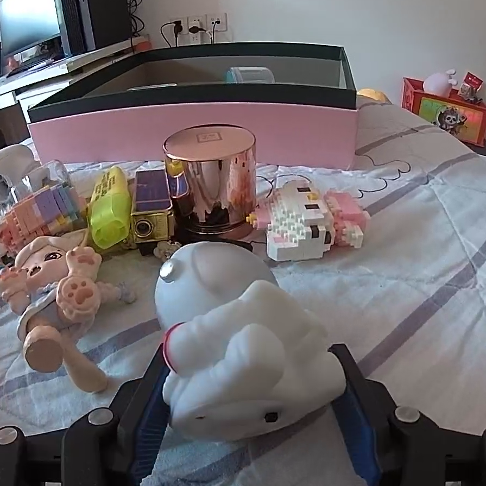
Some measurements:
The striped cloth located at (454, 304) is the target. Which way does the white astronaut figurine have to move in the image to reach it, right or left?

right

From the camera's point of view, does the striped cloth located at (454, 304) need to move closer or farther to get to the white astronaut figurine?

closer

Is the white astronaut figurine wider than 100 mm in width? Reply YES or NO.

NO

